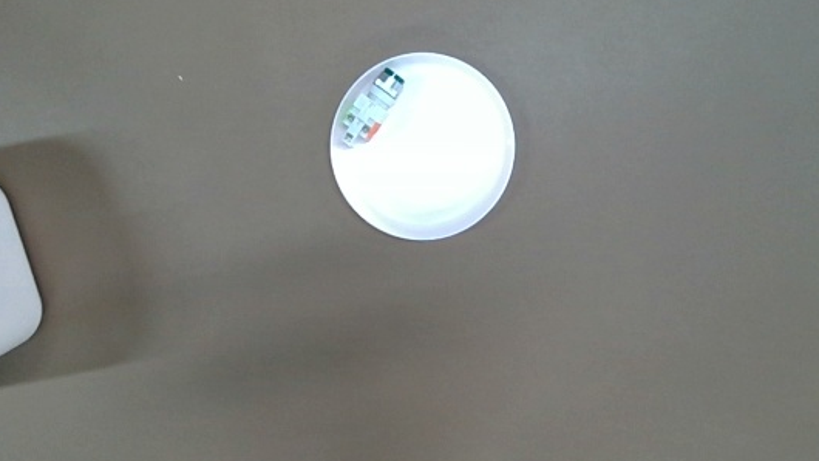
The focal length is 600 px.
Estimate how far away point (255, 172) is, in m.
0.625
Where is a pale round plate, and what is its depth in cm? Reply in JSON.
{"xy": [433, 172], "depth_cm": 61.3}
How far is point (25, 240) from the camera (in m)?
0.650
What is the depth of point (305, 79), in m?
0.604
